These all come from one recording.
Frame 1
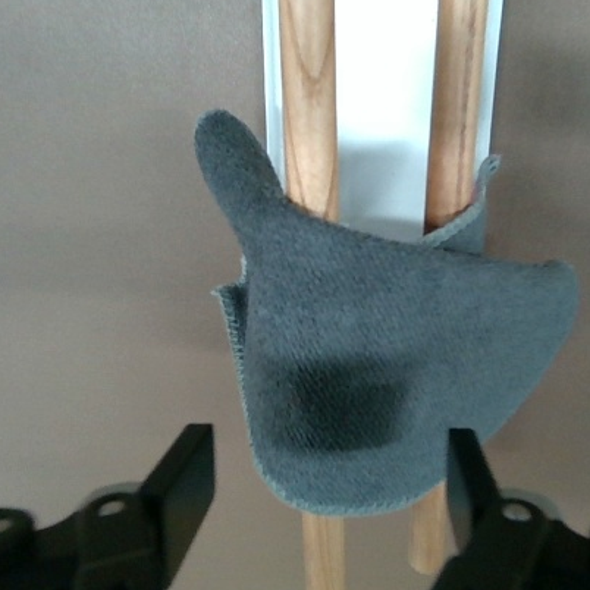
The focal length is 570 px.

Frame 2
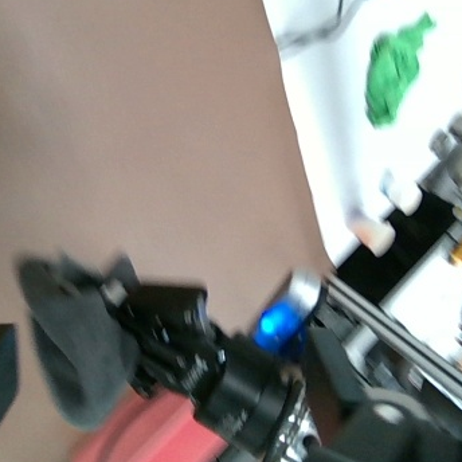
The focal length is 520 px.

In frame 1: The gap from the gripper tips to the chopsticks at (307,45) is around 4.6 inches.
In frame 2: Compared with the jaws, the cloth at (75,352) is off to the left.
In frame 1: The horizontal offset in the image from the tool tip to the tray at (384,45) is 0.7 inches to the right.
